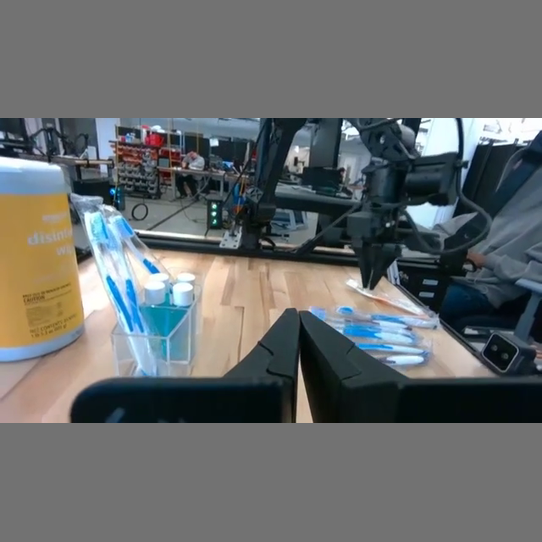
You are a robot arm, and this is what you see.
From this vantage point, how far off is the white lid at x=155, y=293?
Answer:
About 31.4 centimeters.
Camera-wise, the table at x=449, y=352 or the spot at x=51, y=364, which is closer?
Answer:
The spot at x=51, y=364.
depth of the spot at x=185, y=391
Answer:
Looks like 3.5 centimeters.
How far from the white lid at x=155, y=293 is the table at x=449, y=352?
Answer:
I get 44.6 centimeters.
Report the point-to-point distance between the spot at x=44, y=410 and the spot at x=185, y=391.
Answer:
Just about 33.1 centimeters.
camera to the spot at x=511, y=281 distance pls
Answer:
Estimated at 130.4 centimeters.
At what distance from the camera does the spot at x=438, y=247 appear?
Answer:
It's roughly 42.5 centimeters from the lens.
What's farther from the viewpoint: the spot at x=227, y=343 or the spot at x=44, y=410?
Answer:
Probably the spot at x=227, y=343.
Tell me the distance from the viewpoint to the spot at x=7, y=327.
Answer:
Depth: 29.8 centimeters.
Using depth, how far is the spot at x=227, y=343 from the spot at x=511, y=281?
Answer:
Close to 151.4 centimeters.
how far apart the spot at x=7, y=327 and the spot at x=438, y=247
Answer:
57.3 centimeters
